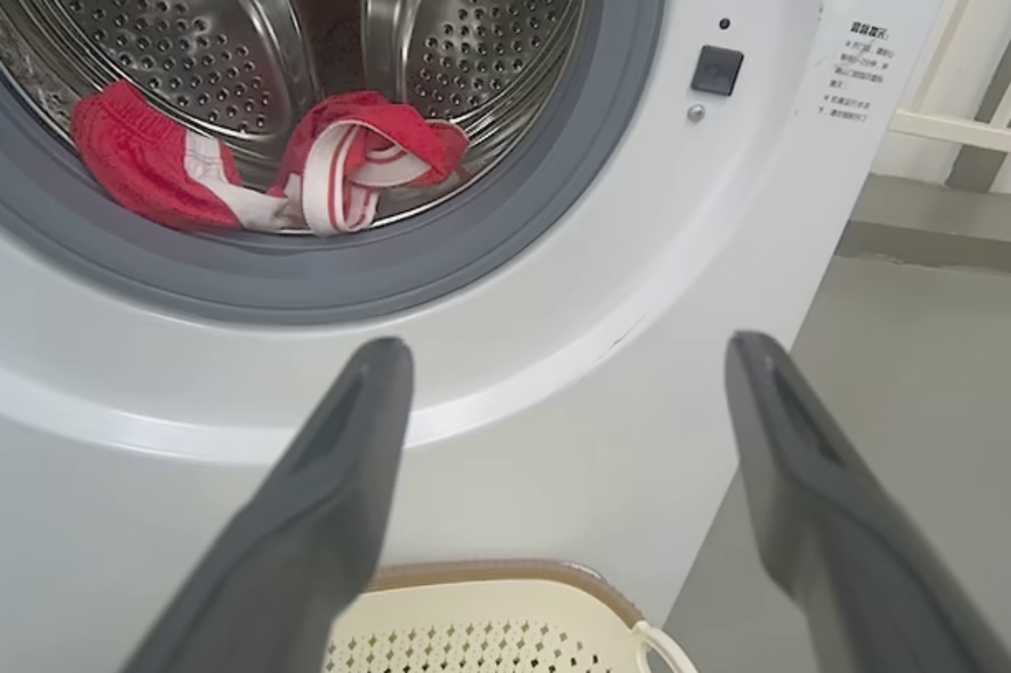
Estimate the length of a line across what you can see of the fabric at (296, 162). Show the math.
Physical size ≈ 19.0 cm
Endpoints: (82, 152), (453, 170)
Size in the image = √((453 - 82)² + (170 - 152)²) = 371 px
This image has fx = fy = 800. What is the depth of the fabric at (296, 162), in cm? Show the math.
Depth = focal length × physical size / size in the image = 800 × 19.0 / 371 = 41.0 cm
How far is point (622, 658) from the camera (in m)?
0.488
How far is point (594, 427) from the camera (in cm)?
46.5
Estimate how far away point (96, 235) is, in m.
0.369
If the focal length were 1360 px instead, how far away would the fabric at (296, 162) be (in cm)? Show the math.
Depth = focal length × physical size / size in the image = 1360 × 19.0 / 371 = 69.6 cm
